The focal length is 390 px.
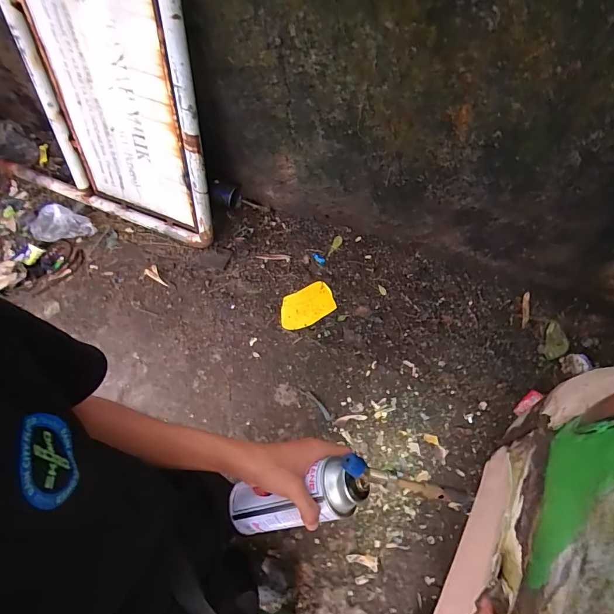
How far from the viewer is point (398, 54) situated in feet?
3.017

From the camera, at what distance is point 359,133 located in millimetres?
1171

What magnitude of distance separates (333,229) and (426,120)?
0.594m

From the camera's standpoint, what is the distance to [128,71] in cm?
115.2

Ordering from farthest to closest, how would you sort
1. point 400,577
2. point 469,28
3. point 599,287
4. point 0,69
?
point 0,69 > point 599,287 > point 400,577 > point 469,28

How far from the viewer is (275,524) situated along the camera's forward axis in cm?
47.3

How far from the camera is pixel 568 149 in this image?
3.166ft

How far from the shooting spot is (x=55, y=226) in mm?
1641

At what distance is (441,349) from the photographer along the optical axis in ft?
4.486

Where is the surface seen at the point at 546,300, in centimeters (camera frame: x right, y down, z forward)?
(86.8, -2.2, 141.2)

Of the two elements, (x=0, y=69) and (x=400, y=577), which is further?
(x=0, y=69)

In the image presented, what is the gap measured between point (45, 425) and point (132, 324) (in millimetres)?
1261

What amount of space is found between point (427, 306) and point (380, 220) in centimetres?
36.5

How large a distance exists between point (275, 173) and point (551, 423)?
1.238m

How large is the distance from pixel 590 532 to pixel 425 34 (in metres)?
0.962

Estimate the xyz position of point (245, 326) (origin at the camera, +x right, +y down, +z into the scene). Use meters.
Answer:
(-0.227, 0.071, 1.448)

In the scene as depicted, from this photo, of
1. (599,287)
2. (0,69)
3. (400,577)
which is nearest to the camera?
(400,577)

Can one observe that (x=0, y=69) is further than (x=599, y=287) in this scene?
Yes

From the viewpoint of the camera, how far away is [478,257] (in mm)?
1397

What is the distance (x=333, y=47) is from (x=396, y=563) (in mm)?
1404

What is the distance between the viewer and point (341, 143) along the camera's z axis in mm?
1238

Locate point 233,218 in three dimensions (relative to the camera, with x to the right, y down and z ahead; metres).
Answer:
(-0.301, -0.361, 1.596)
